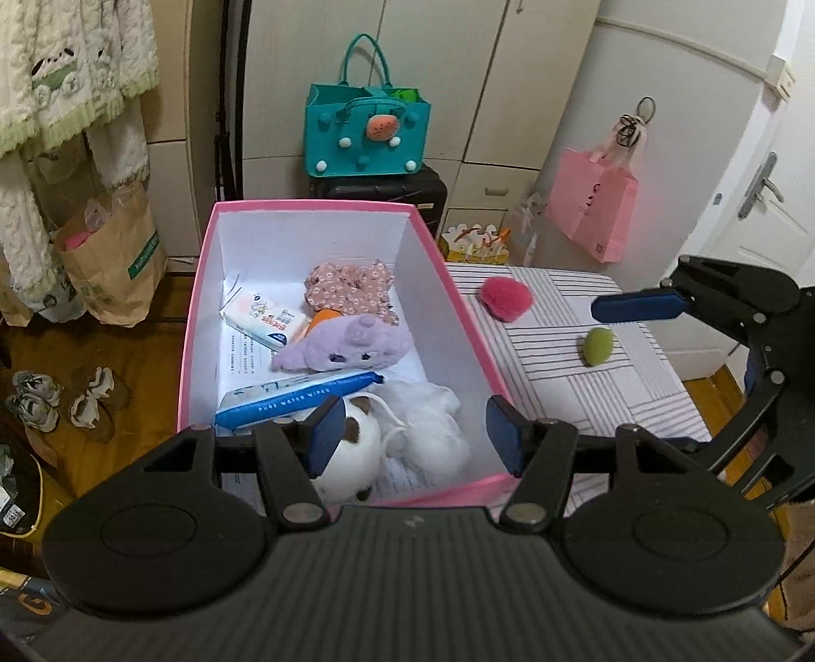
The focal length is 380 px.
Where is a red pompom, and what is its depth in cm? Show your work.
Position in the image: (505, 298)
Edges: (489, 277), (521, 316)
Span in the image = sqrt((521 - 489)^2 + (316 - 277)^2) = 50 px
Real span ≈ 6.1 cm
Distance = focal length * real span / span in the image = 380 * 6.1 / 50 = 46.4 cm
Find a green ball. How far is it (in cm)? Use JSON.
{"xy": [599, 347], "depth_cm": 42.4}
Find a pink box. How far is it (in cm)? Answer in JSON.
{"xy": [199, 306], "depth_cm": 24.9}
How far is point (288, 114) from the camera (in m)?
0.876
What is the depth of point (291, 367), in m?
0.313
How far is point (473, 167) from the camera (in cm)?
121.2
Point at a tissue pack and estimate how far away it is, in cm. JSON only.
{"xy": [265, 319], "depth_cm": 34.7}
